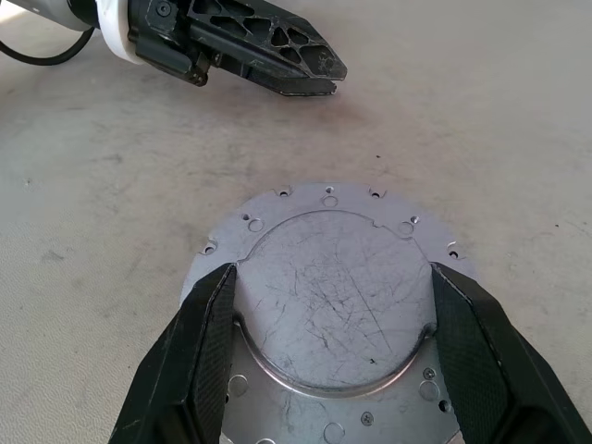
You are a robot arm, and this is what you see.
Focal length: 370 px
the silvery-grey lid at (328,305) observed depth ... 10.0 centimetres.
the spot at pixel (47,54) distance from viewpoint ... 25.0 centimetres.
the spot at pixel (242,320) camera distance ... 10.0 centimetres.
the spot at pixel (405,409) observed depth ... 8.6 centimetres.
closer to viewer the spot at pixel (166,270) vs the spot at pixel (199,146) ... The spot at pixel (166,270).
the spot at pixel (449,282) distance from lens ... 9.2 centimetres.
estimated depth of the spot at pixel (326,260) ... 10.8 centimetres.
